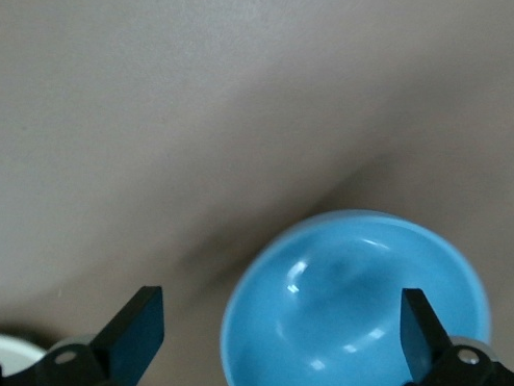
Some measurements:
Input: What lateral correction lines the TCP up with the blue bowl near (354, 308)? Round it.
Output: 4 centimeters right
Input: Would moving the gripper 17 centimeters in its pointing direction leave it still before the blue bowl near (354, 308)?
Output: no
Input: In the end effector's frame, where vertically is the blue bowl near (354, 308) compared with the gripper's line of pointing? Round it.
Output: 5 centimeters down
